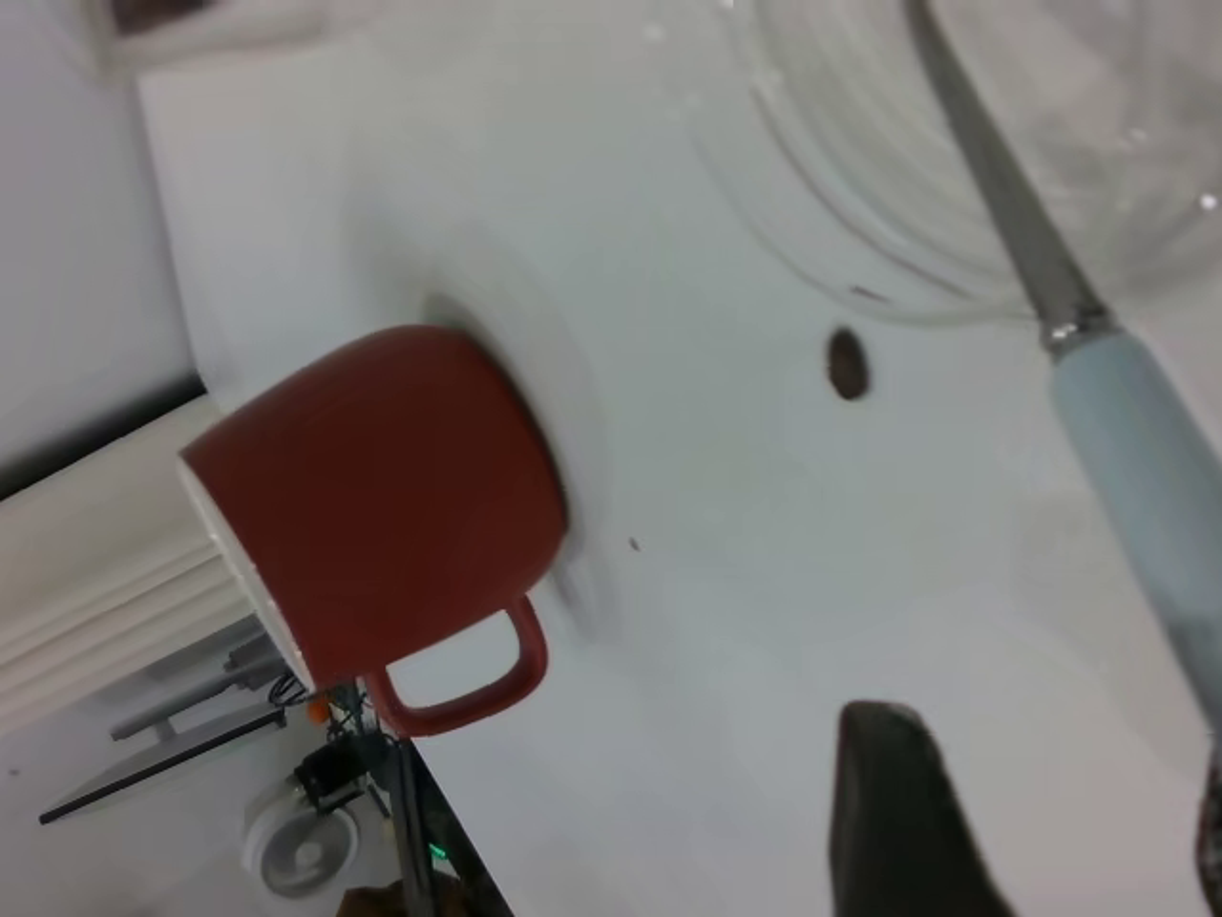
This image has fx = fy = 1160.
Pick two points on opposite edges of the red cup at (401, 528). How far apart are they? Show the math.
Actual span ≈ 12.6 cm
Edges: (309, 367), (505, 708)
Span in pixels = √((505 − 309)² + (708 − 367)²) = 393 px
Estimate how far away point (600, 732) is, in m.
0.44
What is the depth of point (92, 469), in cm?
98.9
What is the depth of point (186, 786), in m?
3.05
